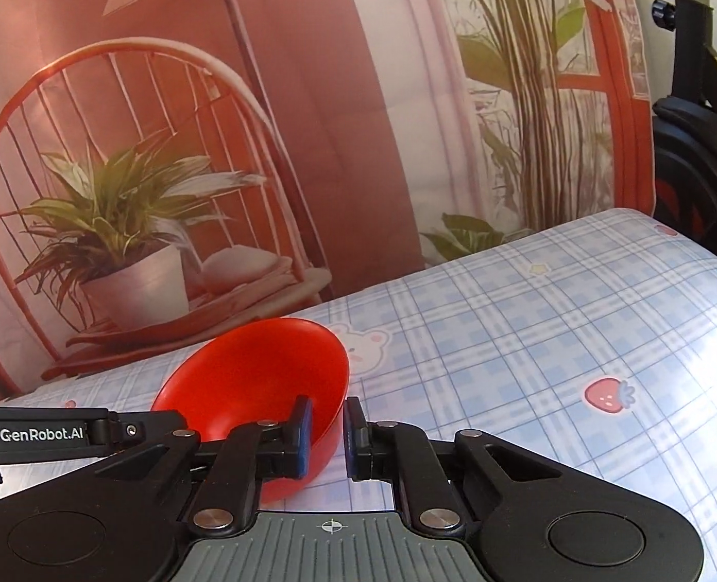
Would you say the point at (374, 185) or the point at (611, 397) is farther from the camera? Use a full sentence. As for the point at (374, 185) and the point at (611, 397), the farther away is the point at (374, 185).
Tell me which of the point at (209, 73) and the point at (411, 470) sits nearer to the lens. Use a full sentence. Comparing the point at (209, 73) and the point at (411, 470), the smaller distance from the camera belongs to the point at (411, 470).
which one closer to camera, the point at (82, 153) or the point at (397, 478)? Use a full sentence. Comparing how far the point at (82, 153) and the point at (397, 478) are from the camera, the nearer is the point at (397, 478).
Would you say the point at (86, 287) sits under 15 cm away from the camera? no
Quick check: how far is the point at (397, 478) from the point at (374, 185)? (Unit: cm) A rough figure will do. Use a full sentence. Going straight from the point at (397, 478) to the point at (374, 185) covers 35 cm.
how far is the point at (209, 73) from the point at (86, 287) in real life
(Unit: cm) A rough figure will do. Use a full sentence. The point at (209, 73) lies at a distance from the point at (86, 287) of about 28 cm.
